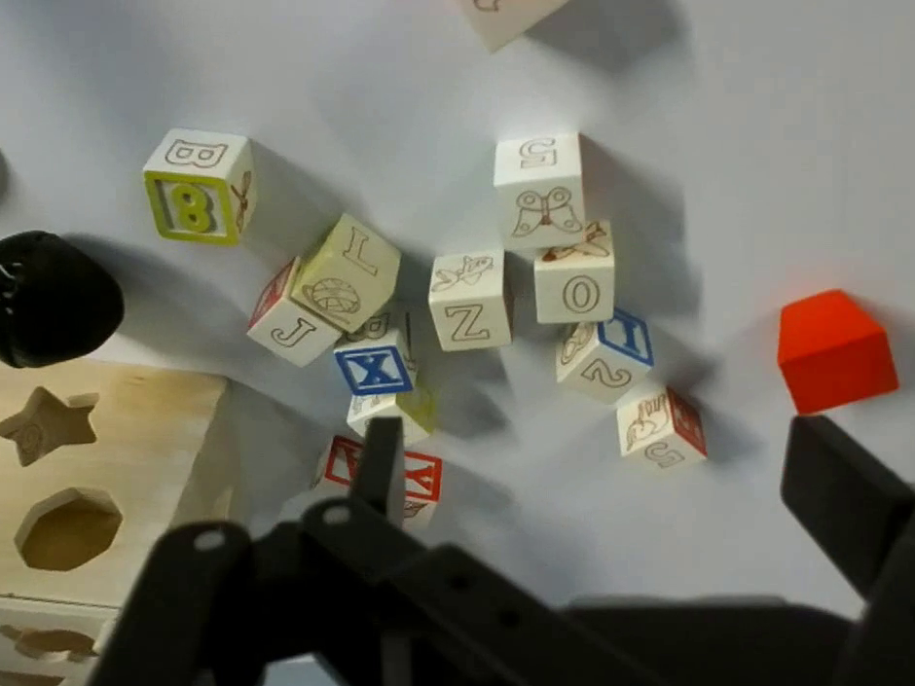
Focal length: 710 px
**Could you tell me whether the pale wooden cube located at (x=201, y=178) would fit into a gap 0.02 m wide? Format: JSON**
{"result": false}

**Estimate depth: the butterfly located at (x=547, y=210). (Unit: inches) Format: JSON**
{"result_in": 10.0}

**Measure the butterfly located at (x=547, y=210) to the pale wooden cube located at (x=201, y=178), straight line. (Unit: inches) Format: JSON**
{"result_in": 4.9}

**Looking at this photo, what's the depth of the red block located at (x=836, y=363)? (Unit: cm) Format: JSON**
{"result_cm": 28.7}

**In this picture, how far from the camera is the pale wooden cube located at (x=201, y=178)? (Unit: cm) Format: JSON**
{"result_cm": 25.2}

